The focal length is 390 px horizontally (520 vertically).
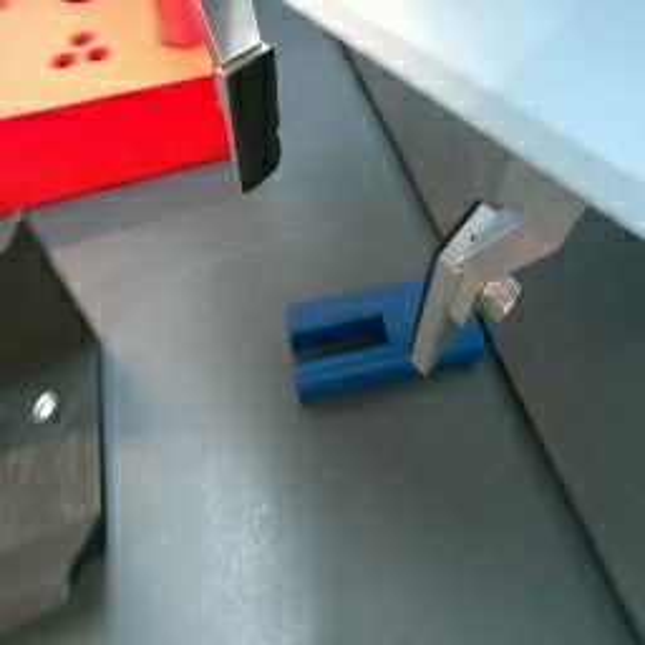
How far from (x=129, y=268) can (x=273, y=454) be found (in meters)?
0.129

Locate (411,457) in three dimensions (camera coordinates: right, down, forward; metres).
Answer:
(0.048, 0.050, 0.193)

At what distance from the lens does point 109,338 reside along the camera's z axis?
0.721ft

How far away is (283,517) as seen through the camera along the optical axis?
0.180 metres

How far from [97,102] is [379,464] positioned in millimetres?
226

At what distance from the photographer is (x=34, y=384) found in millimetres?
199

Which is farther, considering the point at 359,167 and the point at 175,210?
the point at 359,167

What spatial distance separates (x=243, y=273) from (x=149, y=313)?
57 millimetres

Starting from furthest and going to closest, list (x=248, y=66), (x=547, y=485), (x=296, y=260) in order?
(x=296, y=260)
(x=547, y=485)
(x=248, y=66)

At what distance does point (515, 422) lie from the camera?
202 mm

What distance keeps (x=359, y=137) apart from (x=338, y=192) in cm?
4.9

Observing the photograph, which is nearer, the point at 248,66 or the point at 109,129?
the point at 248,66

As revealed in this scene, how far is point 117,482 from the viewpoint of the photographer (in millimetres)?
186

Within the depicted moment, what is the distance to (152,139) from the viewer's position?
25.9cm

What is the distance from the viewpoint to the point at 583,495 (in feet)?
0.571

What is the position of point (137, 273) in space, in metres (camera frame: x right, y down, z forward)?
(-0.109, -0.023, 0.240)

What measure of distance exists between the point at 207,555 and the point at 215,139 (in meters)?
0.201

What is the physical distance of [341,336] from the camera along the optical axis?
0.706 ft

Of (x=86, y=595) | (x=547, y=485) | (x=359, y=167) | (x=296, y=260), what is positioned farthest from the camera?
(x=359, y=167)

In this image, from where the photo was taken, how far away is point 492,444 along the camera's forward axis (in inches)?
7.73

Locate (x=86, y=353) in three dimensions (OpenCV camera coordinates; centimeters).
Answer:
(-12.1, 1.3, 20.7)

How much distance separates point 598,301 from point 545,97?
0.149 m

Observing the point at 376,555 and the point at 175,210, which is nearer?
the point at 376,555
